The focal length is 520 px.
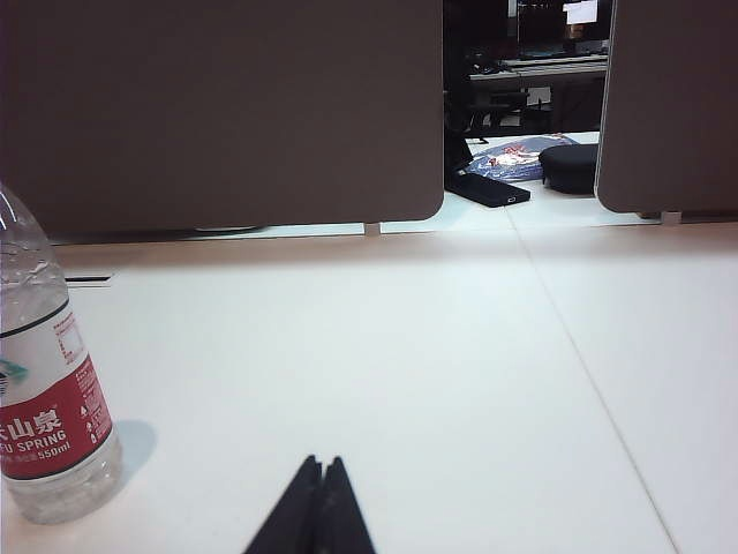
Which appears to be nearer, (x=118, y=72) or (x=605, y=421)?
(x=605, y=421)

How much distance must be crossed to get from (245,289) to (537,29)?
10.803 feet

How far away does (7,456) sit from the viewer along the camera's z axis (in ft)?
0.947

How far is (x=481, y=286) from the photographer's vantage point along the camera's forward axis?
0.568 meters

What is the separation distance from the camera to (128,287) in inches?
24.64

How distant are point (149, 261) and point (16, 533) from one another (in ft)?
1.445

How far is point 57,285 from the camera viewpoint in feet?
0.926

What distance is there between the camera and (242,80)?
2.097ft

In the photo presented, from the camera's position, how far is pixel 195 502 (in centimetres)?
32.1

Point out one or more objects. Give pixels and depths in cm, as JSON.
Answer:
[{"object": "black case", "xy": [571, 165], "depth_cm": 83.8}, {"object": "bottle", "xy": [46, 394], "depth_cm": 28.1}]

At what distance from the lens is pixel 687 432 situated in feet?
1.143

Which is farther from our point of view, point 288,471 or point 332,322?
point 332,322

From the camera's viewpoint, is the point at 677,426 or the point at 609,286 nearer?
the point at 677,426

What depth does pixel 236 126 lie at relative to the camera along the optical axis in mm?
665

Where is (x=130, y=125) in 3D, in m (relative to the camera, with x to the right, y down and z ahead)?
(-0.314, -0.192, 0.676)

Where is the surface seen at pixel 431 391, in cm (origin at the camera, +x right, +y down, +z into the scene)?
(4.3, 9.0, 40.4)

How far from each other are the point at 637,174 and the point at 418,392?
44.8cm

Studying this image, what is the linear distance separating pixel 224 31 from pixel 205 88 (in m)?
0.071
